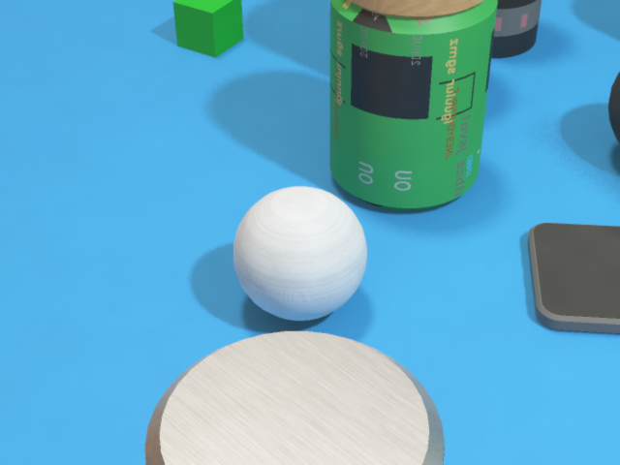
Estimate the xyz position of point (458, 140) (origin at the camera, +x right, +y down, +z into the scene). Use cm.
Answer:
(7.0, -4.3, 48.1)

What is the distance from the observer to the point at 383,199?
0.496 m

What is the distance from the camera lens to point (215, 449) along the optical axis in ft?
0.806

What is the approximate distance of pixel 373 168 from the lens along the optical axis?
48.8 cm

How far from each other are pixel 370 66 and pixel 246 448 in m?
0.249

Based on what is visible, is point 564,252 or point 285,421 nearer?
point 285,421

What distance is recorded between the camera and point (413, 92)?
45.7 centimetres

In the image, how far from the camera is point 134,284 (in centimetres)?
46.3

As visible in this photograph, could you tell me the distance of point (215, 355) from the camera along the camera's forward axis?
271 mm

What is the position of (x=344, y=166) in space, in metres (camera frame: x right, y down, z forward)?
(0.017, -0.032, 0.501)

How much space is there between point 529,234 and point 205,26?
0.253m

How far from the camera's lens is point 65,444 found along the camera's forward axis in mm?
390

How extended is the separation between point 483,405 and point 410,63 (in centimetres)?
15.1

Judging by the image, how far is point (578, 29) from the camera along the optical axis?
65.7cm

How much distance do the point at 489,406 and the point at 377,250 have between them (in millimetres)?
106

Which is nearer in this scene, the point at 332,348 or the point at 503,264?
the point at 332,348

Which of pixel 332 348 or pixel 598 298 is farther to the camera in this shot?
pixel 598 298
